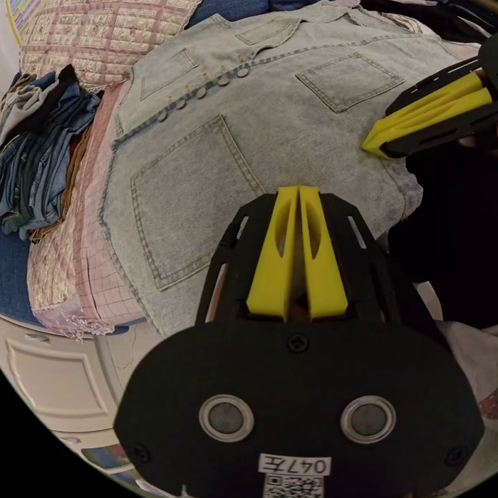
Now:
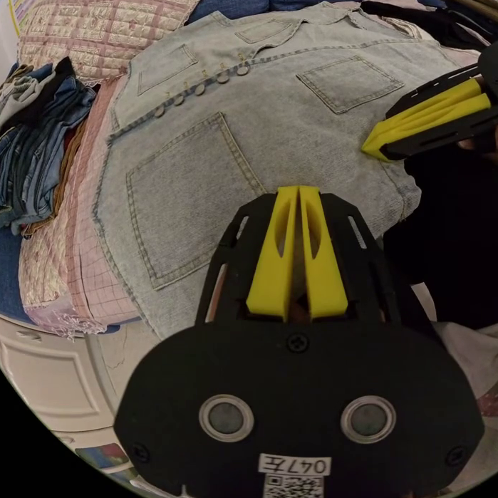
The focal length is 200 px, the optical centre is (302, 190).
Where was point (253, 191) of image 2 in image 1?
[254, 192]
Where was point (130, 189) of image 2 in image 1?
[135, 192]
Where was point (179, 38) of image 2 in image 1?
[180, 42]
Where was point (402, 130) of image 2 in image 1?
[402, 127]
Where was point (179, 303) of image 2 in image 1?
[182, 303]
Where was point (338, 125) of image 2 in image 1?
[338, 124]
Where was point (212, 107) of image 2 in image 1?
[213, 110]
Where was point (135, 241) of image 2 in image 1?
[140, 243]
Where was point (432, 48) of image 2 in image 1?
[433, 42]
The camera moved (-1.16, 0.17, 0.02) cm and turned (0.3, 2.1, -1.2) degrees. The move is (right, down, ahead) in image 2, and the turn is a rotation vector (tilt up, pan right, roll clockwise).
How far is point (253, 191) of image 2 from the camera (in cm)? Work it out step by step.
In image 1: (254, 192)
Lens distortion: small
With the camera's turn undone = (254, 192) rotated by (-0.3, -2.1, 1.2) degrees = (246, 192)
Shift in x = 246 - 253 = -7 px, too small to triangulate
Estimated depth ≈ 30.7 cm
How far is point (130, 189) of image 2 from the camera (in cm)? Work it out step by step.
In image 1: (135, 192)
Lens distortion: too large to triangulate
Estimated depth ≈ 31.8 cm
